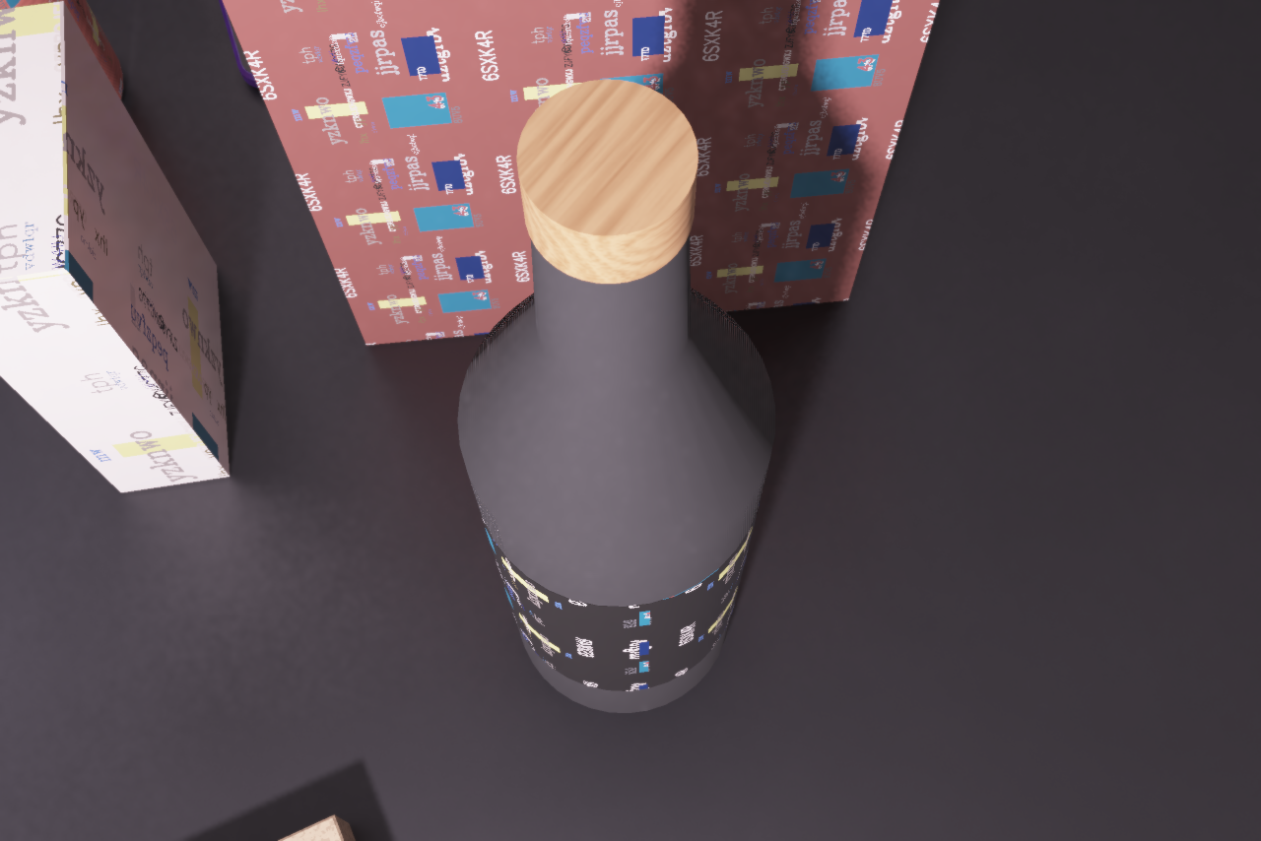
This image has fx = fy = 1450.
closer: the point at [1043, 572] or the bottle at [616, 412]:
bottle at [616, 412]
depth at the point at [47, 506] (millimetres):
535
viewer distance to the point at [1217, 485] (millimetres):
536
depth to the box at [100, 270] (millimetres):
415
